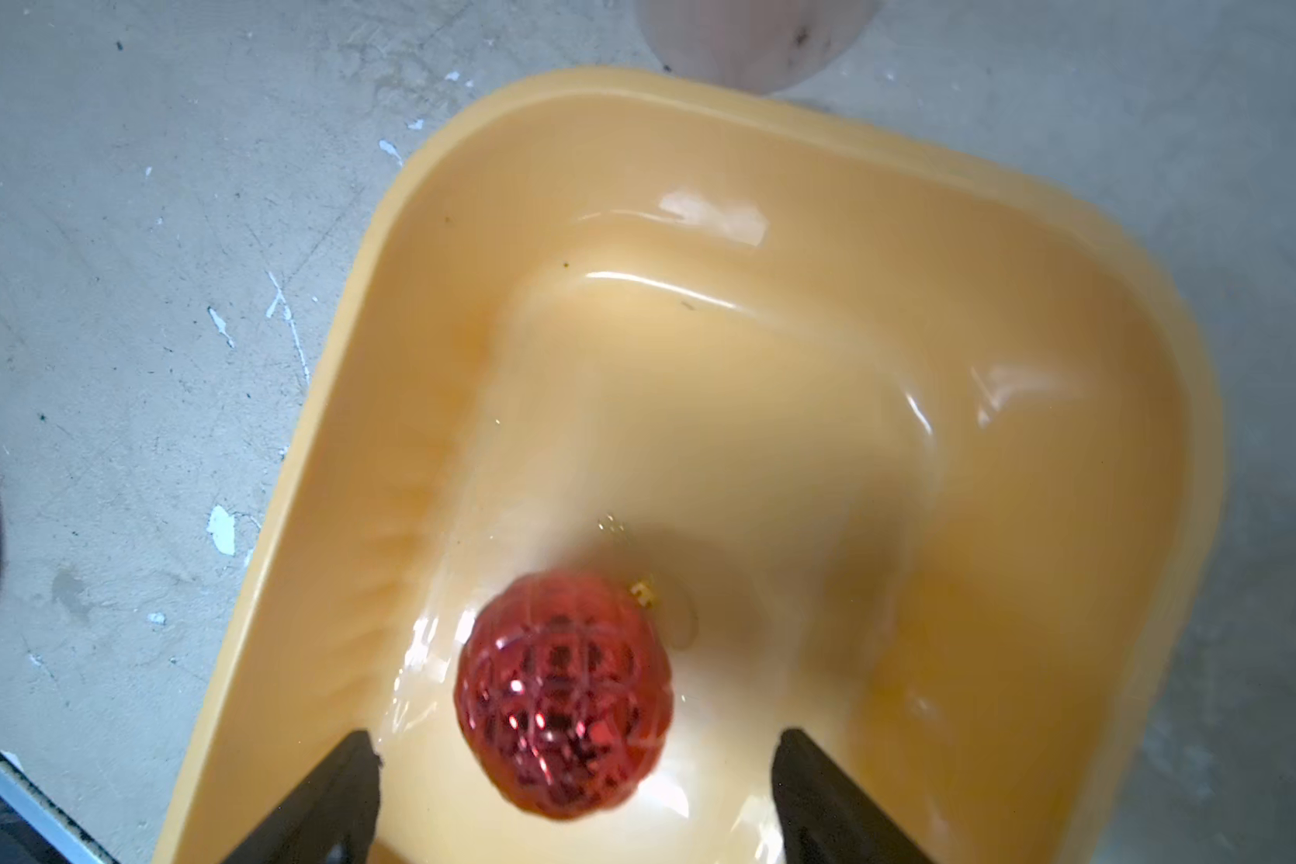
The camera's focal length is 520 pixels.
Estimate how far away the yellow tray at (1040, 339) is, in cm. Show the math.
True span ≈ 16.9 cm
Edge pixels: (289, 451), (1140, 735)
Span in pixels = √((1140 - 289)² + (735 - 451)²) = 897 px
Depth = focal length × true span / span in pixels = 520 × 16.9 / 897 = 9.8 cm
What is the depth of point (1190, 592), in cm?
8.6
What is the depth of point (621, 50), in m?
0.173
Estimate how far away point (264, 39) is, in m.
0.199
